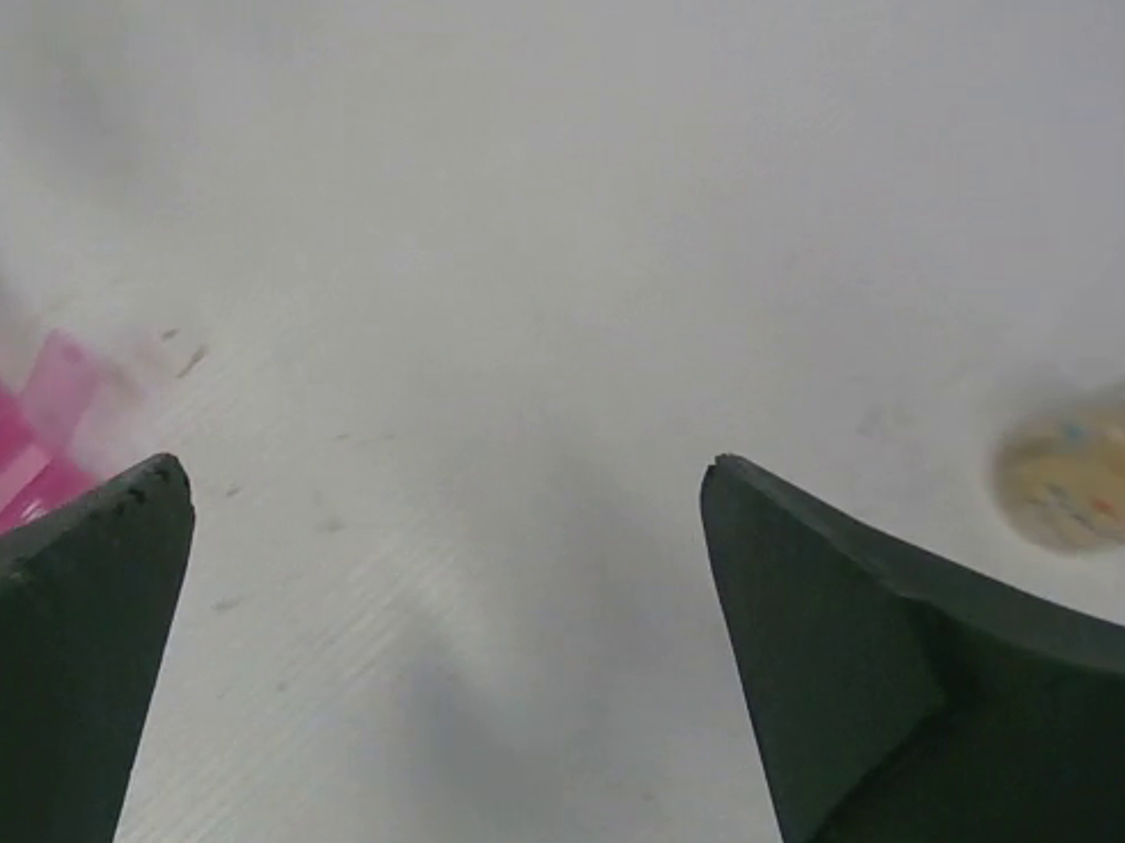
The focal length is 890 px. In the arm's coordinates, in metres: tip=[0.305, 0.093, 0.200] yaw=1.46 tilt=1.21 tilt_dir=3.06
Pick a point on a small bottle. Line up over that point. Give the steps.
Small bottle: at (1091, 470)
Spot straight below the gripper: (488, 581)
Error right in the image ~ 0.190 m
Error up in the image ~ 0.028 m
Image right, in the arm's axes = (cos(yaw), sin(yaw)) = (cos(1.46), sin(1.46)) = (0.111, 0.994)
Image up, in the arm's axes = (-sin(yaw), cos(yaw)) = (-0.994, 0.111)
Move = error right * image right + error up * image up = 0.190 * (0.111, 0.994) + 0.028 * (-0.994, 0.111) = (-0.007, 0.192) m
New position = tip + move = (0.305, 0.093) + (-0.007, 0.192) = (0.298, 0.285) m
Length of the move = sqrt((-0.007)**2 + 0.192**2) = 0.192 m
Lined up before the move (within 0.02 m)? 0.192 >= 0.02, so no
